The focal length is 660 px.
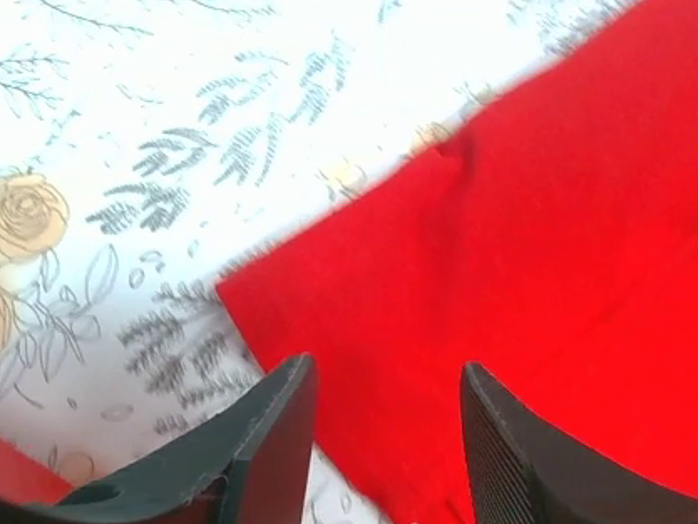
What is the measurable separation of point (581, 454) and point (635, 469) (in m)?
0.22

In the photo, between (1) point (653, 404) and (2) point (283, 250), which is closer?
(2) point (283, 250)

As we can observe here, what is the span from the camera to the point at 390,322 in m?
0.24

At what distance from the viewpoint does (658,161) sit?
0.26m

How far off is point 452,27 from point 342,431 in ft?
0.51

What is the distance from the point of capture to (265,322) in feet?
0.77

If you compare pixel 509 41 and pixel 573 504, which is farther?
pixel 509 41

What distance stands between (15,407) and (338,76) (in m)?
0.16

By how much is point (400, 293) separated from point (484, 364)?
44 mm

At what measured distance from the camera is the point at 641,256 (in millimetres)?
268

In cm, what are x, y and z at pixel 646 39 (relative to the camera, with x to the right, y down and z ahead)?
(11.9, -8.9, 25.9)

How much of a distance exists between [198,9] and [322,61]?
45 mm

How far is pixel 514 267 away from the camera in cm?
25.3

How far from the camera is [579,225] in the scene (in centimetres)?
25.8

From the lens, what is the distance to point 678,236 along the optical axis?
0.890ft

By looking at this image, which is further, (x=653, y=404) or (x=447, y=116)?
(x=653, y=404)

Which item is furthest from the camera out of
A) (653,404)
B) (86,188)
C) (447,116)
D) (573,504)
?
(653,404)

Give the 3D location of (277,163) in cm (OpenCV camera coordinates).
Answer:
(-2.5, -3.5, 23.6)

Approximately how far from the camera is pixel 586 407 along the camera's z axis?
26.7 centimetres

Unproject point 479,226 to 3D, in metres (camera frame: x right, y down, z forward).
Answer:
(0.050, -0.013, 0.249)

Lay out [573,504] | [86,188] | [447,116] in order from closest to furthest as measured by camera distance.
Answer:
[573,504], [86,188], [447,116]

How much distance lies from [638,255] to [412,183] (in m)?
0.10

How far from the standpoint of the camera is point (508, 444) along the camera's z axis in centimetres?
9.1
